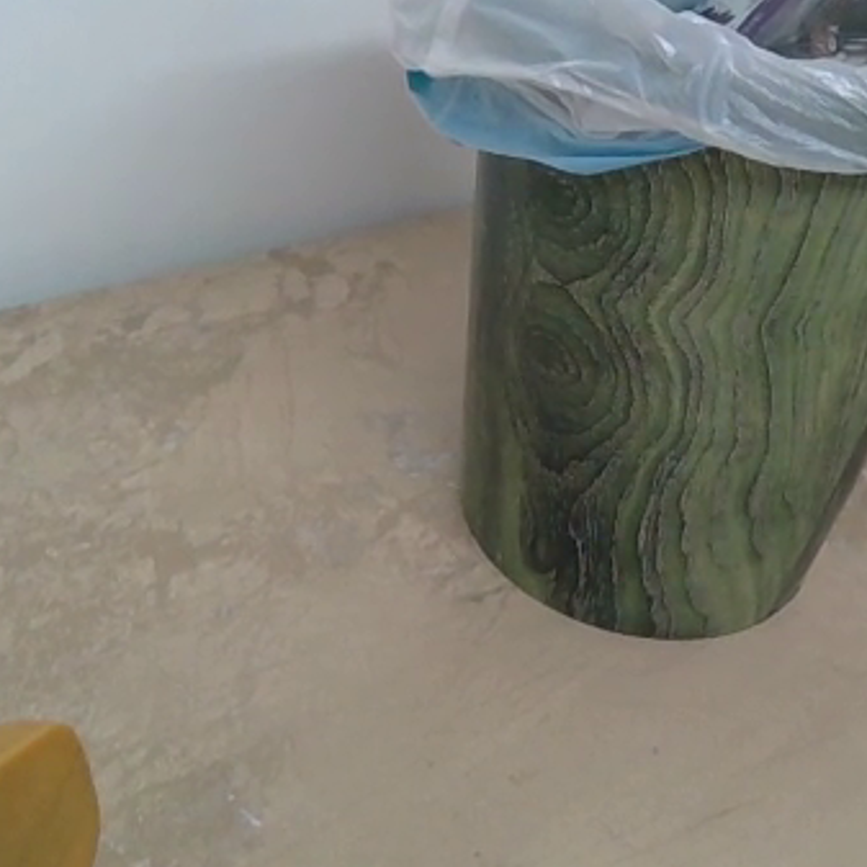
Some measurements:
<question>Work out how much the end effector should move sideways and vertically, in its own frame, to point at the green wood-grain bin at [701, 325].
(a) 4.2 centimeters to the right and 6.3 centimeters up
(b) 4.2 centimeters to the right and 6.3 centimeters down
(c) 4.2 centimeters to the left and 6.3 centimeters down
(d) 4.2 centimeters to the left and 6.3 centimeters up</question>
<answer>(b) 4.2 centimeters to the right and 6.3 centimeters down</answer>
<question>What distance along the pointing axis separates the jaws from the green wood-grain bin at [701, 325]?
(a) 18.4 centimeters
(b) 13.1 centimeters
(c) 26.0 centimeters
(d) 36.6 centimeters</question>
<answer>(c) 26.0 centimeters</answer>
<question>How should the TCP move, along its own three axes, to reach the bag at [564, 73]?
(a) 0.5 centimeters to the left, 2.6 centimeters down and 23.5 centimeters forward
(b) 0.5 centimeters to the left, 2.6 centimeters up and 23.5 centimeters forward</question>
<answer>(b) 0.5 centimeters to the left, 2.6 centimeters up and 23.5 centimeters forward</answer>
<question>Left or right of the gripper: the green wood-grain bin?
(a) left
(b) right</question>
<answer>(b) right</answer>
